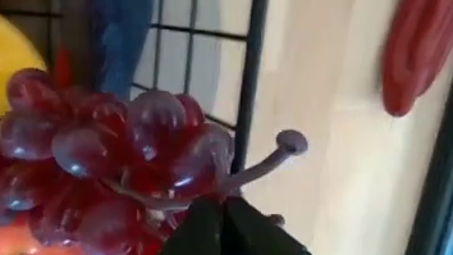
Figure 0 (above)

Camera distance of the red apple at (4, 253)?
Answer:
16.1 cm from the camera.
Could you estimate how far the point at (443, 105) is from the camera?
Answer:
The point at (443, 105) sits about 34.6 cm away.
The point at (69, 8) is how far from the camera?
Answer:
15.4 cm.
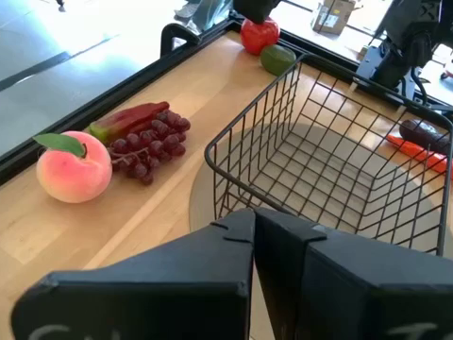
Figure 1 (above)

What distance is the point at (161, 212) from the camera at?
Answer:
37.5 cm.
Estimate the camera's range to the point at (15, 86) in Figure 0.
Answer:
The depth is 11.8 cm.
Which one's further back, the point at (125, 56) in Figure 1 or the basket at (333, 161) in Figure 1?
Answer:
Farther: the point at (125, 56) in Figure 1
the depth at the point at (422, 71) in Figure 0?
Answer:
I'd estimate 29.1 cm.
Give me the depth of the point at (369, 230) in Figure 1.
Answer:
Roughly 41.7 cm from the viewpoint.
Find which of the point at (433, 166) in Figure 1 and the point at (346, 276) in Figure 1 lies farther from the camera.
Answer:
The point at (433, 166) in Figure 1.
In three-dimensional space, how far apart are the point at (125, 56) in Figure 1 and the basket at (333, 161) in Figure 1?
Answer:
Somewhere around 200.5 cm.
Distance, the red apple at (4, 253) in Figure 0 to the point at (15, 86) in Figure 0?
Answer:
Around 8.4 cm, point to point.
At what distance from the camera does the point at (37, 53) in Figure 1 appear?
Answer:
It's about 193.8 cm away.
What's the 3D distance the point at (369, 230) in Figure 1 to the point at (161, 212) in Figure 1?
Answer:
I'd say 28.1 cm.
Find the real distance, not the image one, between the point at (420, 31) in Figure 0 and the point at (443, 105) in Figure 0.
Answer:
That's roughly 8.5 cm.
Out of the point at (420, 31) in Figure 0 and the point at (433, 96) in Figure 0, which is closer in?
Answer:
The point at (420, 31) in Figure 0 is nearer the lens.
